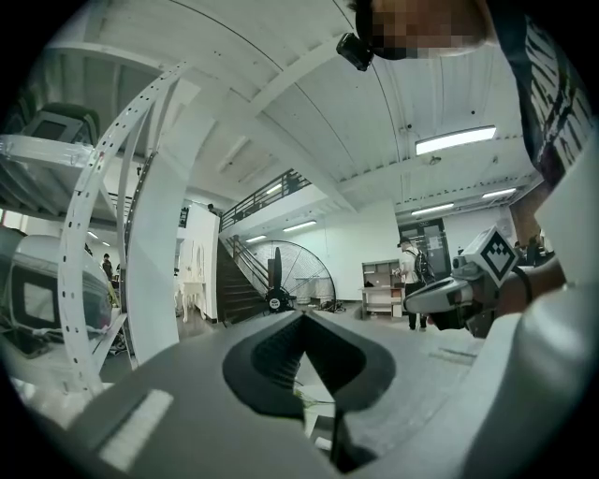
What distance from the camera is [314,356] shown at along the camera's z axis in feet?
0.27

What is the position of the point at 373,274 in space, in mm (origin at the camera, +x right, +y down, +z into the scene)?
(1721, 793, 3032)

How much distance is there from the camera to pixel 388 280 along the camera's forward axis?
9.287ft

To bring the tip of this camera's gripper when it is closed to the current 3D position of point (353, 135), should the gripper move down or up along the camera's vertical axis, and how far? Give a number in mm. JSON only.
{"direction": "up", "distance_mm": 1411}

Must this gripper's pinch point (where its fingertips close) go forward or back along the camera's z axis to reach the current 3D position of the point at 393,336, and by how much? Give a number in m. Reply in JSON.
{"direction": "back", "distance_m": 0.053}

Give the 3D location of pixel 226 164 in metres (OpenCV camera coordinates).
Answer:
(-3.182, -3.338, 5.284)

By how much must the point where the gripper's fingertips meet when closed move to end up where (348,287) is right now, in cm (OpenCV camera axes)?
(117.8, 110.1, 315.5)

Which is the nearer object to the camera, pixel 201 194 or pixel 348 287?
pixel 348 287

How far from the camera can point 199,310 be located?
243.4cm

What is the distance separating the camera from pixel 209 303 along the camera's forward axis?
2.13m

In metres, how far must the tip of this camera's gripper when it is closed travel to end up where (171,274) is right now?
0.72

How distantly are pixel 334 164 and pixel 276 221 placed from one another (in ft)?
7.31

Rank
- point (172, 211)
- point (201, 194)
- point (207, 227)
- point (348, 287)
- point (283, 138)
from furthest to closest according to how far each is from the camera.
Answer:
point (201, 194) → point (348, 287) → point (207, 227) → point (283, 138) → point (172, 211)

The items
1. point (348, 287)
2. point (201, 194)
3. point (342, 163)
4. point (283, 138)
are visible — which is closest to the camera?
point (283, 138)

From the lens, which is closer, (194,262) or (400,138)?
(400,138)

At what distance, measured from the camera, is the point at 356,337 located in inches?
2.45

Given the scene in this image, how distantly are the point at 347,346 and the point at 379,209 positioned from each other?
373.2cm

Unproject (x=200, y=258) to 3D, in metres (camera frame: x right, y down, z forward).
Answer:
(-2.064, 0.373, 2.563)

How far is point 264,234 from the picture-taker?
15.991 ft

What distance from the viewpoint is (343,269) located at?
3415mm

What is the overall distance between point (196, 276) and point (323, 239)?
3.21 meters

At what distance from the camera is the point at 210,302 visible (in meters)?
2.11

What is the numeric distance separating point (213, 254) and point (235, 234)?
2.42m

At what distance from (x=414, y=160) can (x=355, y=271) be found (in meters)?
2.60

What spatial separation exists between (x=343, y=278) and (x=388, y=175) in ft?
8.14

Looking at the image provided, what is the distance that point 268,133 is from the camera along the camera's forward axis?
1242mm

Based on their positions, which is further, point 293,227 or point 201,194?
point 201,194
